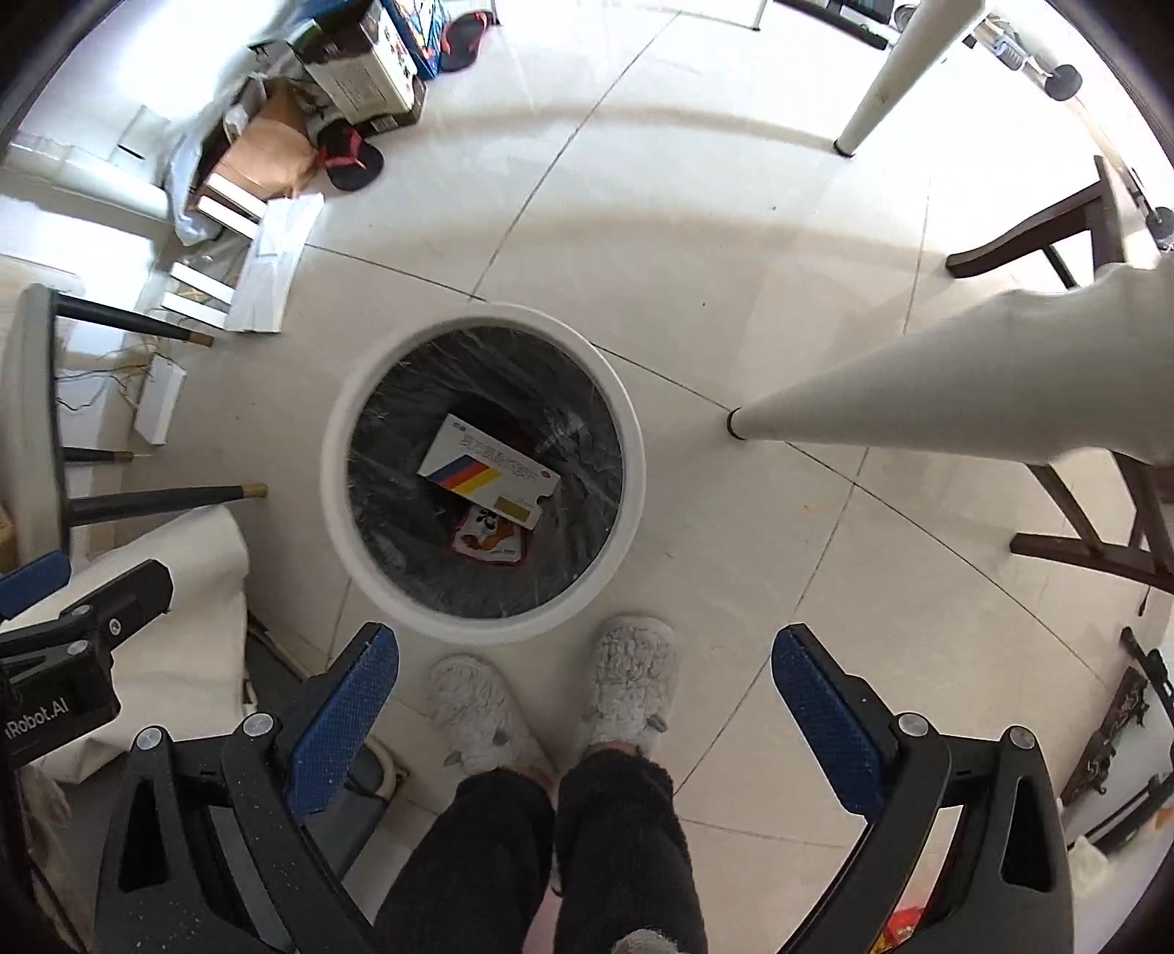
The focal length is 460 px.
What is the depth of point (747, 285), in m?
0.55
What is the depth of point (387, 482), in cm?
38.6
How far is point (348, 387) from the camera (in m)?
0.31
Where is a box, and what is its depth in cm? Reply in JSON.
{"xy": [467, 461], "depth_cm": 46.3}
